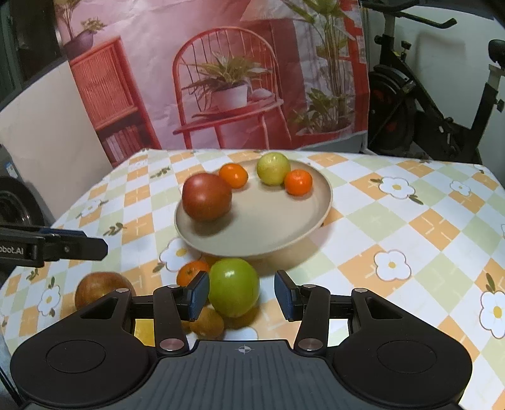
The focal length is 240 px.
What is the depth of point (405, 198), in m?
0.259
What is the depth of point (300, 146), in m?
1.037
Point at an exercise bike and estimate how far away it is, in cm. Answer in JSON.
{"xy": [397, 124], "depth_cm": 95.0}
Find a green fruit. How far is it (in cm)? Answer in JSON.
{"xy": [234, 292], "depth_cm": 17.8}
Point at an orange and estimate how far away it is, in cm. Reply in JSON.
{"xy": [297, 181], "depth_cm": 29.3}
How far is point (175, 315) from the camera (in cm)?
7.4
